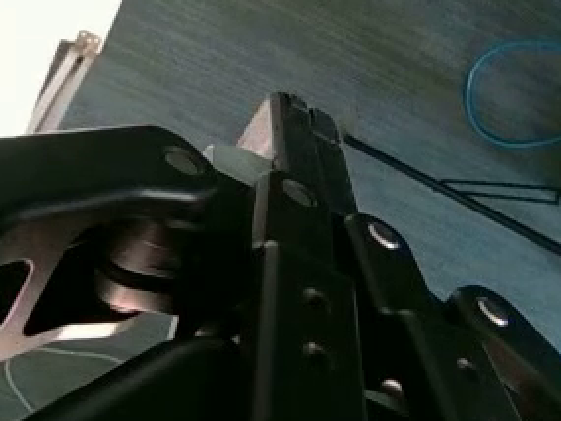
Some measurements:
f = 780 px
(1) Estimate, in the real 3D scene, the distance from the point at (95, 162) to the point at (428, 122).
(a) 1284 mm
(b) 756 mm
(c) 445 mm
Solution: (a) 1284 mm
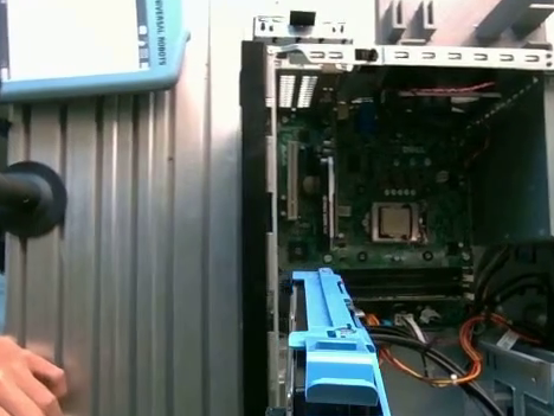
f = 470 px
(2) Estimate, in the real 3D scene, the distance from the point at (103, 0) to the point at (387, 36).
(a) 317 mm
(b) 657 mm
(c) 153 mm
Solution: (a) 317 mm
